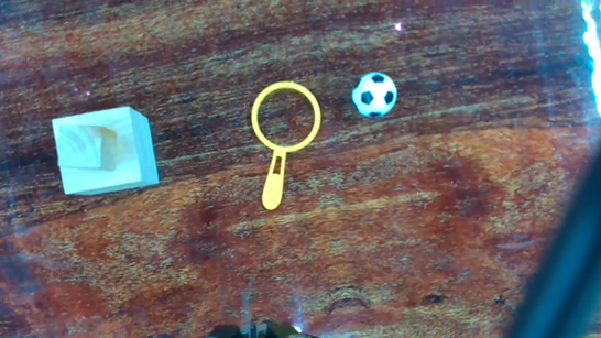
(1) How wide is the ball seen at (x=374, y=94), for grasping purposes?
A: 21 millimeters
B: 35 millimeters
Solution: B
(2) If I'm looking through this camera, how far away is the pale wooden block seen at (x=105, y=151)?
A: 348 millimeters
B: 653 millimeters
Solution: A
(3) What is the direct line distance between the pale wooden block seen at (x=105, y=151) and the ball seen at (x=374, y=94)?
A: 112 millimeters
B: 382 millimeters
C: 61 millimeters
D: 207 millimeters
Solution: D
